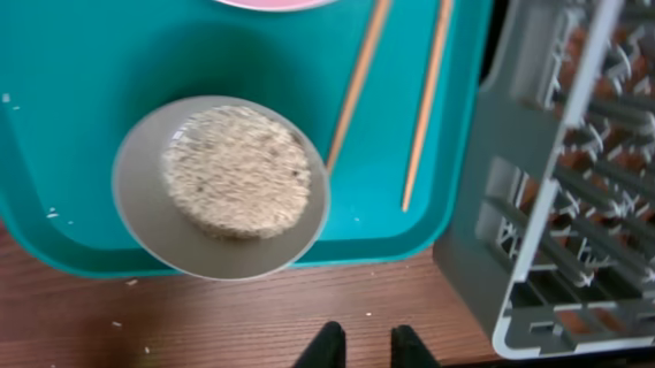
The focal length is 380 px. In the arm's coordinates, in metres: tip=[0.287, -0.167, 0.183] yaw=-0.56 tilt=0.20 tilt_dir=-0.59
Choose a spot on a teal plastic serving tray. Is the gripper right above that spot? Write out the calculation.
Teal plastic serving tray: pixel (104, 59)
Going straight down, the gripper lands at: (316, 138)
Gap right in the picture ~ -0.120 m
Gap up in the picture ~ 0.054 m
Picture right, in the arm's axes = (cos(yaw), sin(yaw)) = (cos(-0.56), sin(-0.56)) = (0.847, -0.531)
Picture up, in the arm's axes = (-sin(yaw), cos(yaw)) = (0.531, 0.847)
Move = gap right * picture right + gap up * picture up = -0.120 * (0.847, -0.531) + 0.054 * (0.531, 0.847) = (-0.073, 0.109) m
Goal = tip + move = (0.287, -0.167) + (-0.073, 0.109) = (0.214, -0.058) m
Length of the move = sqrt((-0.073)**2 + 0.109**2) = 0.131 m
Lined up (within 0.02 m)? 0.131 >= 0.02, so no
